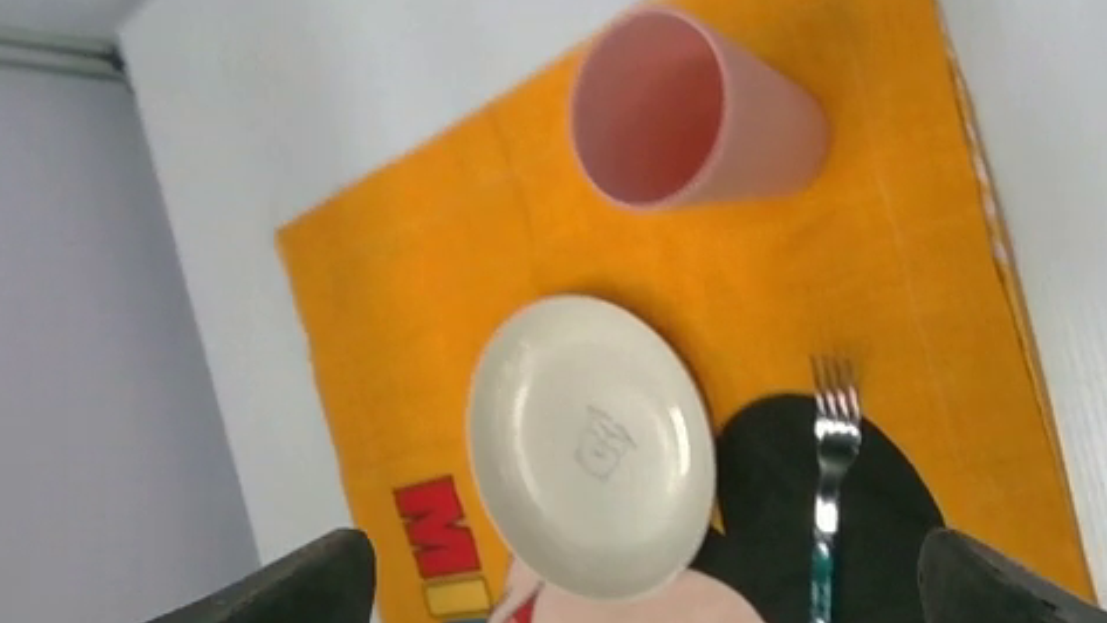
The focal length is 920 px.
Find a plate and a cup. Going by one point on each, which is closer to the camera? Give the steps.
Plate: at (586, 420), depth ≈ 60.7 cm
Cup: at (679, 120), depth ≈ 46.7 cm
Comparison: 46.7 < 60.7
Closer to the camera: cup
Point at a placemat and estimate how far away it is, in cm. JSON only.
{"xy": [878, 268], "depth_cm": 48.2}
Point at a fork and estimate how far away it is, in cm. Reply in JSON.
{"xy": [836, 389], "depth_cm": 50.6}
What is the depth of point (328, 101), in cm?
71.3
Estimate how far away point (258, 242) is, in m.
0.793
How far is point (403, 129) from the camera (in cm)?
67.0
